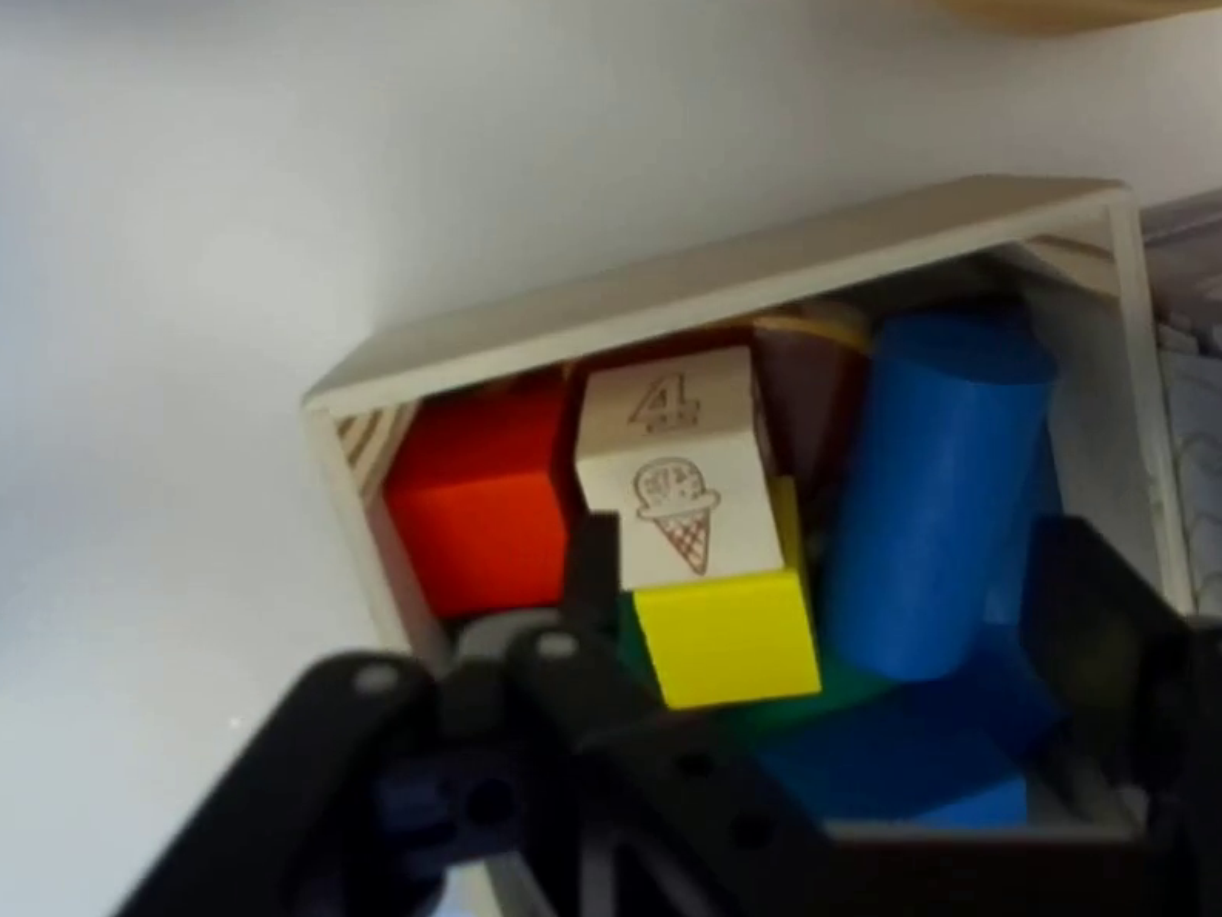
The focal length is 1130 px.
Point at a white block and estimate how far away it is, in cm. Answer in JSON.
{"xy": [672, 452], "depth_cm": 18.1}
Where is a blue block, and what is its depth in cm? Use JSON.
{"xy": [959, 382], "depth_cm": 18.3}
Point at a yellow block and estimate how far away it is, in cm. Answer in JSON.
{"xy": [726, 629], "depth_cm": 19.5}
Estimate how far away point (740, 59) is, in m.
0.222
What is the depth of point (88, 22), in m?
0.216
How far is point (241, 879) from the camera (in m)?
0.088
